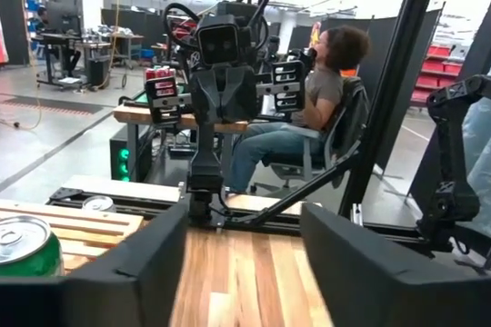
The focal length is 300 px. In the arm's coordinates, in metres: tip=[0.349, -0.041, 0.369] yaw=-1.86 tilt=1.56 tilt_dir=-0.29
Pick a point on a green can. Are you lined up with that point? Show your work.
Green can: pixel (11, 249)
Going straight down, the gripper lands: below the picture
Error right in the picture ~ -0.150 m
Error up in the picture ~ 0.075 m
Picture right, in the arm's axes = (cos(yaw), sin(yaw)) = (cos(-1.86), sin(-1.86)) = (-0.285, -0.958)
Picture up, in the arm's axes = (-sin(yaw), cos(yaw)) = (0.958, -0.285)
Move = error right * picture right + error up * picture up = -0.150 * (-0.285, -0.958) + 0.075 * (0.958, -0.285) = (0.115, 0.122) m
New position = tip + move = (0.349, -0.041) + (0.115, 0.122) = (0.464, 0.081) m
Length of the move = sqrt(0.115**2 + 0.122**2) = 0.168 m
Lined up (within 0.02 m)? 0.168 >= 0.02, so no
